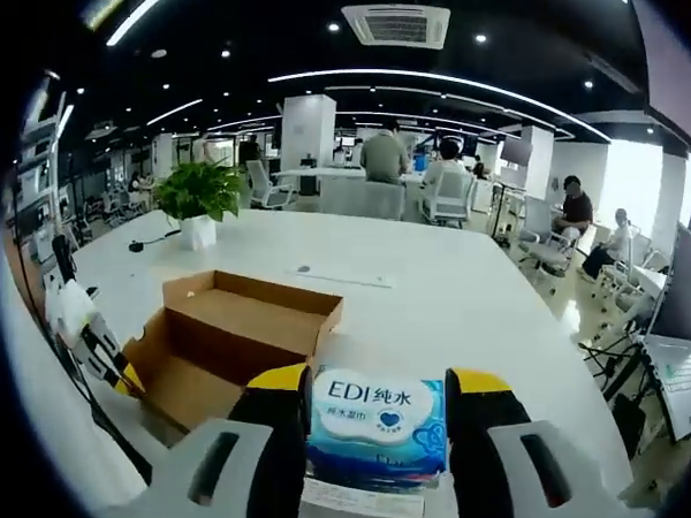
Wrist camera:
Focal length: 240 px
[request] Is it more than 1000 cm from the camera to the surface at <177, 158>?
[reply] no
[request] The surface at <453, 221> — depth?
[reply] Roughly 269.2 cm from the viewpoint.
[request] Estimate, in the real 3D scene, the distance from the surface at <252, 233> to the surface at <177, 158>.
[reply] They're about 616.8 cm apart.
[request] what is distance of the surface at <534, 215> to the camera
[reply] Close to 214.1 cm.
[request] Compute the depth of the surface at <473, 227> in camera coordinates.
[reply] The surface at <473, 227> sits about 369.4 cm away.
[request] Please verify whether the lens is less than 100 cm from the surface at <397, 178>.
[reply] no
